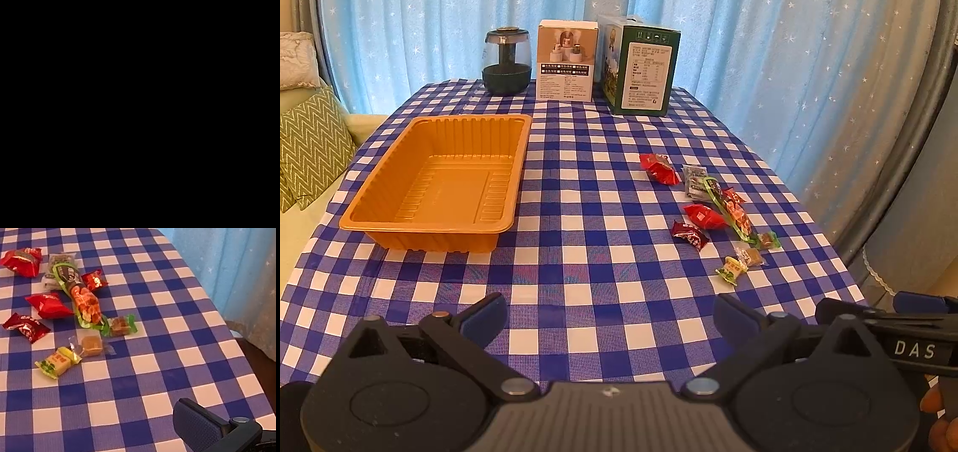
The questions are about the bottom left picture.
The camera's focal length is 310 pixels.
Q: If you measured straight from the yellow-green candy @ (x=57, y=363) to the long green-edged pack @ (x=81, y=297) with a ruler, what would you get (centimeters)?
A: 9.5
Q: Along the optical axis, what's the offset from the surface at (x=154, y=397) to the long green-edged pack @ (x=81, y=297) (centimeters)?
A: 5.7
Q: depth from camera for the yellow-green candy @ (x=57, y=363)
I need it in centimeters.
A: 33.1
Q: Tell me the distance from the viewpoint to the surface at (x=32, y=246). I need it in centimeters.
A: 51.9
Q: Any idea how far the surface at (x=32, y=246) is from the surface at (x=125, y=397) (centimeters)?
A: 34.8
Q: the depth at the surface at (x=275, y=273) (centimeters)?
A: 118.8
Q: What is the Euclidean distance between the surface at (x=154, y=397) and the surface at (x=255, y=251) (centimeters)?
A: 99.2
Q: For this image, determine the depth of the surface at (x=268, y=269). I need it in centimeters.
A: 118.6
